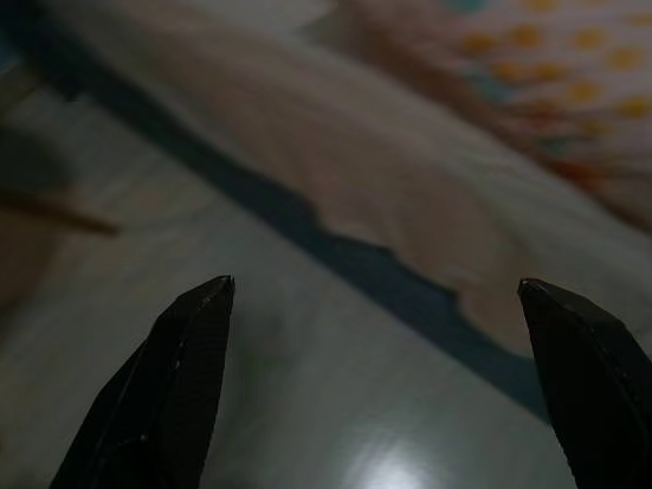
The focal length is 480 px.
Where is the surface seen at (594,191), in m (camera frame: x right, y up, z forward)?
(0.169, 0.034, 0.296)

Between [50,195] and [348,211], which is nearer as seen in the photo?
[348,211]

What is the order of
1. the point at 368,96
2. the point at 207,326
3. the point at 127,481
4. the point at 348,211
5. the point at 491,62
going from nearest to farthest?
the point at 127,481
the point at 207,326
the point at 491,62
the point at 368,96
the point at 348,211

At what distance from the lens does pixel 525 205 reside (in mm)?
338

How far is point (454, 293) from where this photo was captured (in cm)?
47.1

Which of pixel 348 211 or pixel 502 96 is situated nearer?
pixel 502 96

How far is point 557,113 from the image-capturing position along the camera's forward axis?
0.27m

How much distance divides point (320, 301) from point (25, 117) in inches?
28.55

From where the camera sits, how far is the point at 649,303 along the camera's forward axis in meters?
0.34

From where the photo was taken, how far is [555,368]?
9.3 cm

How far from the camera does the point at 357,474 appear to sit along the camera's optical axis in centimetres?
63.0

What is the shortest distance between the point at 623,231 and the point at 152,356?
32.6 cm

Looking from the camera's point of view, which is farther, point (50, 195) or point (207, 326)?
point (50, 195)

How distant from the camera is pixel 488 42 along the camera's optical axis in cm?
26.6

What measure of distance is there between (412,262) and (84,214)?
64.5cm

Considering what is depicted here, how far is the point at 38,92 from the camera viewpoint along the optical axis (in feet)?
3.33

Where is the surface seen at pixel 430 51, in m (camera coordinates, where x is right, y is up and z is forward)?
(0.063, 0.118, 0.287)

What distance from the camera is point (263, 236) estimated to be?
0.83 m

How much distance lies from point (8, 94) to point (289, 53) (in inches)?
29.23

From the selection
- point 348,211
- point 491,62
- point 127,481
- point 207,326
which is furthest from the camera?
point 348,211

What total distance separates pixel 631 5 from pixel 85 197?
871 millimetres

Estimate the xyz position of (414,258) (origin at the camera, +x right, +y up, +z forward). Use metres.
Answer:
(0.086, -0.014, 0.465)
